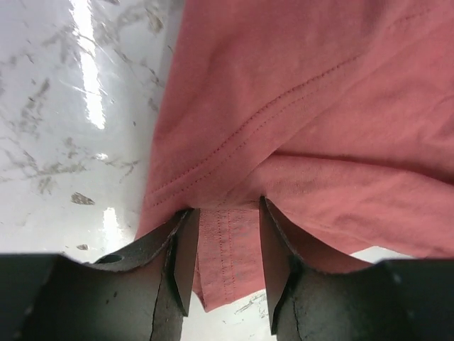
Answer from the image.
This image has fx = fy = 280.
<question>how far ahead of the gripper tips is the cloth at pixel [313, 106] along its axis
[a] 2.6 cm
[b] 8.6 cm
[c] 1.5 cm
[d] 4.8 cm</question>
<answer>a</answer>
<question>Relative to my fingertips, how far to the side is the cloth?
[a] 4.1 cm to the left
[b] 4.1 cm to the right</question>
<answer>b</answer>
